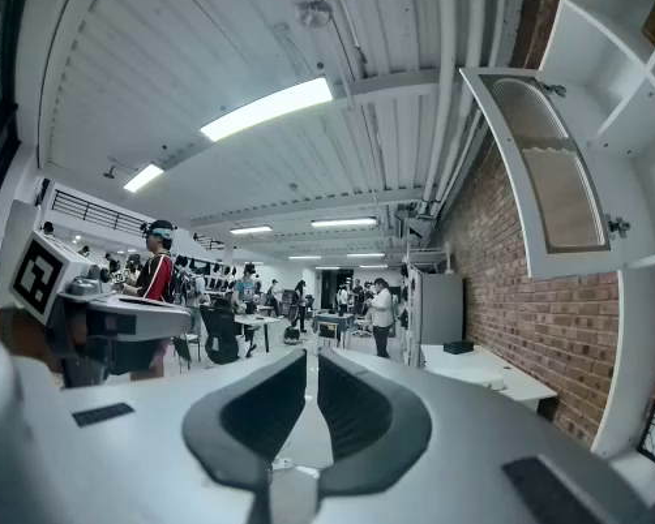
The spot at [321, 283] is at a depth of 472 cm.
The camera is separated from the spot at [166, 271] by 135 cm.
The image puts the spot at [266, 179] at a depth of 285 cm.
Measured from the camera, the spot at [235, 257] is 447 cm away.
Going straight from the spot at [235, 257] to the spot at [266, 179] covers 239 cm.
